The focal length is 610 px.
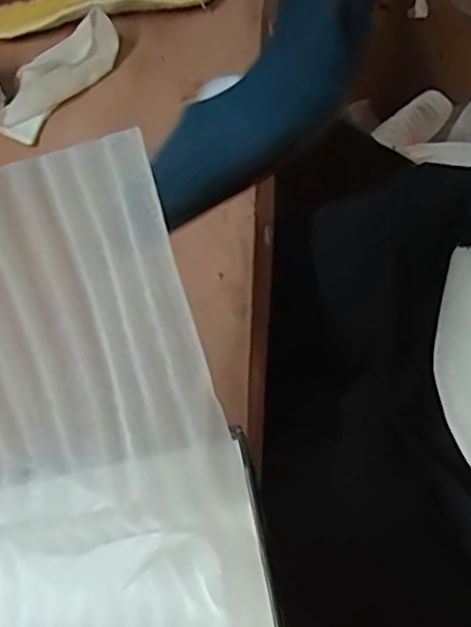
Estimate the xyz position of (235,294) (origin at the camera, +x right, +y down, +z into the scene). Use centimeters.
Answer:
(0.0, -1.3, 40.9)

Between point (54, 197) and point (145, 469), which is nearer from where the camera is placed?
point (54, 197)

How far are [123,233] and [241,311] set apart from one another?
18.8cm

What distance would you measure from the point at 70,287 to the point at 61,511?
0.095m

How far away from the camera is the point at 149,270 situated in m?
0.224

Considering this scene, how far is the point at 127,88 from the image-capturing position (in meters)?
0.540

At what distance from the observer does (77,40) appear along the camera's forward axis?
1.759 ft

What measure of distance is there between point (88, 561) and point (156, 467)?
0.081 m

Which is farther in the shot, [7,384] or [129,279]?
[7,384]

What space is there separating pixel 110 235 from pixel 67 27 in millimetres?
443

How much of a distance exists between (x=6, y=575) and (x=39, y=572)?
0.020 meters

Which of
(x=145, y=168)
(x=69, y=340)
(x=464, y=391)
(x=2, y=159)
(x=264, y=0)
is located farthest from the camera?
(x=264, y=0)

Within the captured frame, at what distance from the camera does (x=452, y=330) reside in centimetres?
40.2

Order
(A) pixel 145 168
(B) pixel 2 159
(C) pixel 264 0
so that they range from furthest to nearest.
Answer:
(C) pixel 264 0 > (B) pixel 2 159 > (A) pixel 145 168

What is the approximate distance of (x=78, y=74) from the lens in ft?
1.745

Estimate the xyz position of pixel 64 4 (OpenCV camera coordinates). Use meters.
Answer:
(-0.167, -0.301, 0.583)

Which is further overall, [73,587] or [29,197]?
[73,587]

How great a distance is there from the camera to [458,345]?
393mm

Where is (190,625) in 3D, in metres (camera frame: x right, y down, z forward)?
(-0.019, 0.128, 0.255)

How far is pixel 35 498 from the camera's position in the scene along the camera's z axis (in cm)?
26.0

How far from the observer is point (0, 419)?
26.0 centimetres

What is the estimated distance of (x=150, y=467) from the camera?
0.248 meters
